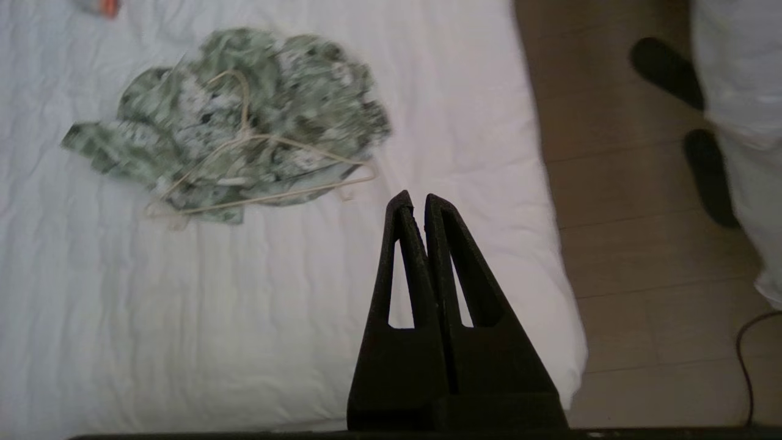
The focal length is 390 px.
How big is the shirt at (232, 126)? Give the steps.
Real size ~ 50.5 cm
Opposite edges: (106, 174), (371, 75)
Size in pixels = sqrt((371 - 106)**2 + (174 - 75)**2) = 283 px
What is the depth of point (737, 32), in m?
0.670
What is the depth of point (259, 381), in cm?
60.9
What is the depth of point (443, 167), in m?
0.614
